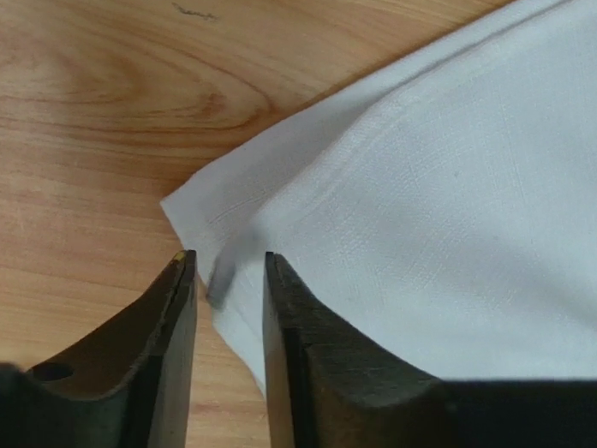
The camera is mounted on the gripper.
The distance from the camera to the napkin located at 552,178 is 21.7 centimeters.
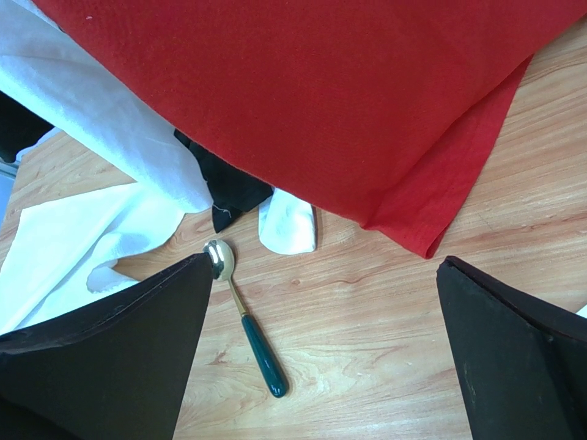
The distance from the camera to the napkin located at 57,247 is 66.6 centimeters.
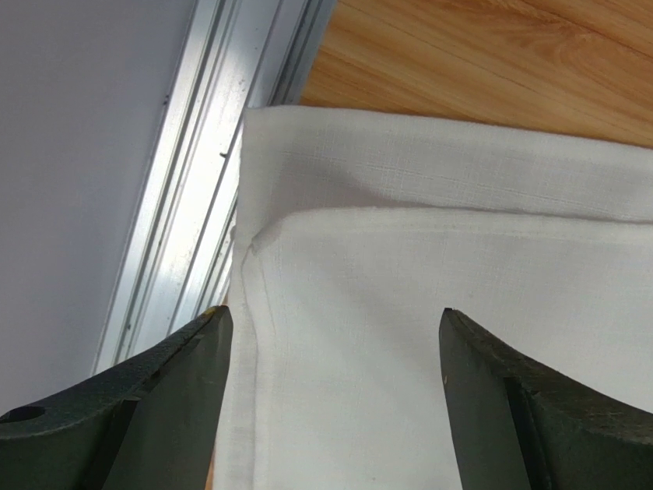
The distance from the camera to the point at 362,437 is 26.4 centimeters.
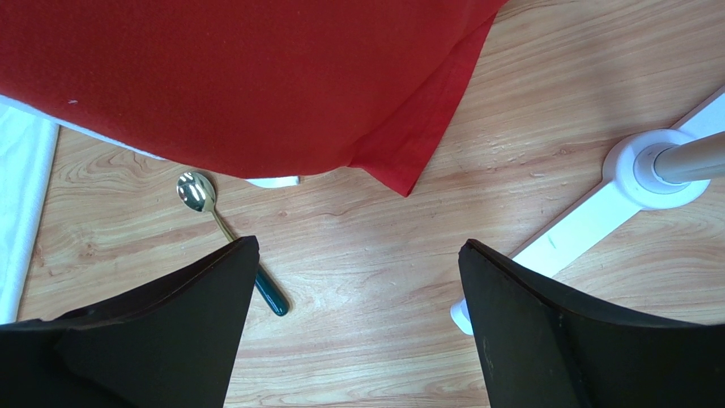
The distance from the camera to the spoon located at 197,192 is 38.8 centimeters.
